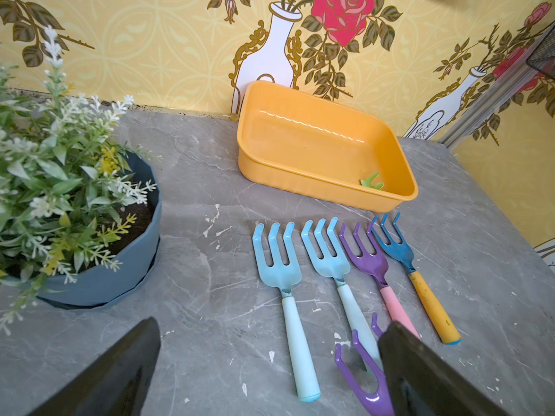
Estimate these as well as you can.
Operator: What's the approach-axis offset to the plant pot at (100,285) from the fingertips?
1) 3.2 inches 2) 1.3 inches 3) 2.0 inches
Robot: 1
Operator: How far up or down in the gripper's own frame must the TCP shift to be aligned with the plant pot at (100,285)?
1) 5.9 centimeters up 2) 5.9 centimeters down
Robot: 2
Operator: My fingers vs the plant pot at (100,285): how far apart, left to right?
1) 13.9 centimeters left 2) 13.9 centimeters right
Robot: 1
